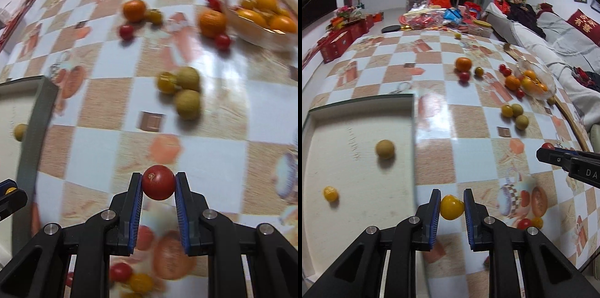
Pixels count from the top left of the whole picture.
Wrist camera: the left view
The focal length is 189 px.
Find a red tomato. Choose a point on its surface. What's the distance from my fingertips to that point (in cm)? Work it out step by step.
Where the fingertips would meet: pixel (159, 183), depth ≈ 12.9 cm
Red tomato: pixel (158, 183), depth ≈ 10.8 cm
Ahead = object depth - fingertip depth = 10.8 - 12.9 = -2.1 cm
Right of the fingertips ≈ 0.0 cm
Down from the fingertips ≈ -0.6 cm
Distance = sqrt(ahead^2 + right^2 + down^2) = sqrt((-2.1)^2 + 0.0^2 + (-0.6)^2) = 2.2 cm
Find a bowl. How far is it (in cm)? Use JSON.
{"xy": [270, 14], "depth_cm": 16.4}
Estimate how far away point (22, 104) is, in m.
0.256
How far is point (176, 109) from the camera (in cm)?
17.0
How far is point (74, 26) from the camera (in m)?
0.291
